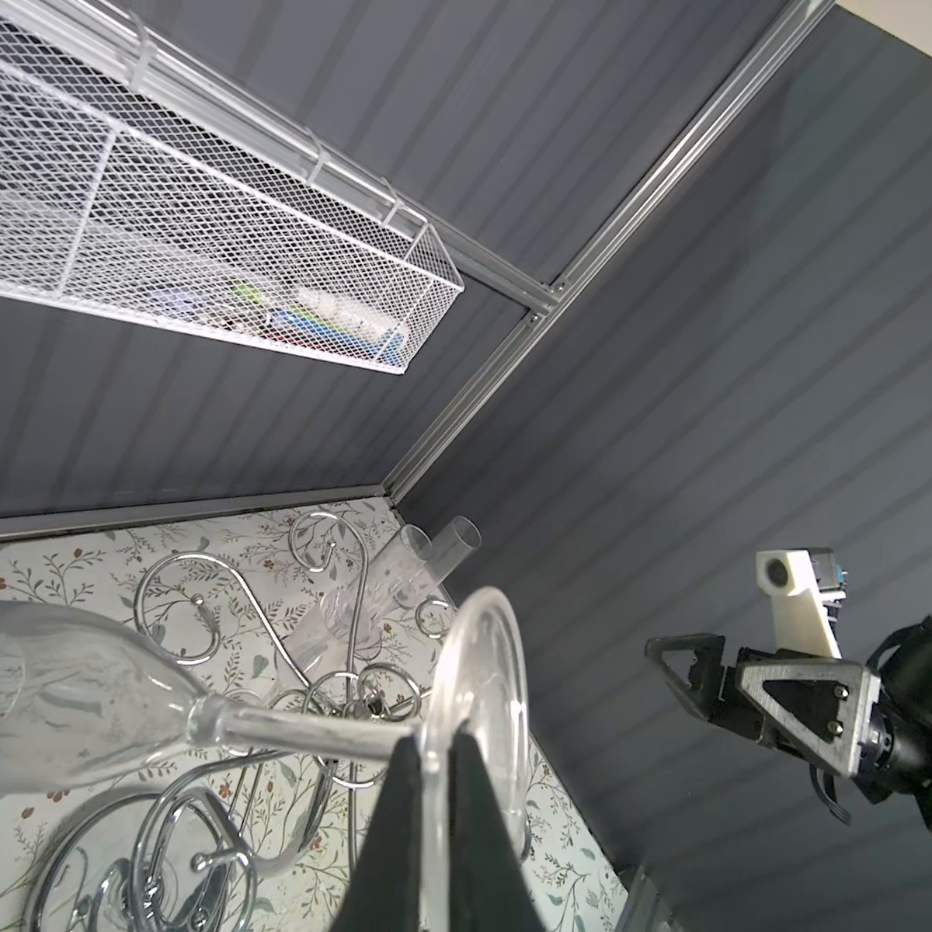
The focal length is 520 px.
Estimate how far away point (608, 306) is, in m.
0.831
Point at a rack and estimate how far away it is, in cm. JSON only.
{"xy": [61, 192], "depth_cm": 25.6}
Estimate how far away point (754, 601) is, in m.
0.725
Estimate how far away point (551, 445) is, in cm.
89.4
